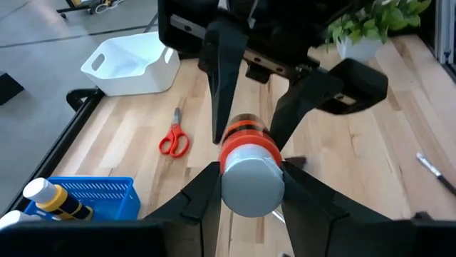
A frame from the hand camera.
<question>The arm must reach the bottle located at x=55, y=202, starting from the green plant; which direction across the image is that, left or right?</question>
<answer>left</answer>
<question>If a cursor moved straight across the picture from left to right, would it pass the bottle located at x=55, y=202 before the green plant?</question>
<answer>yes</answer>
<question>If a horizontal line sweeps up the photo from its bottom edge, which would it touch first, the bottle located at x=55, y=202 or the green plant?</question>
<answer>the bottle</answer>
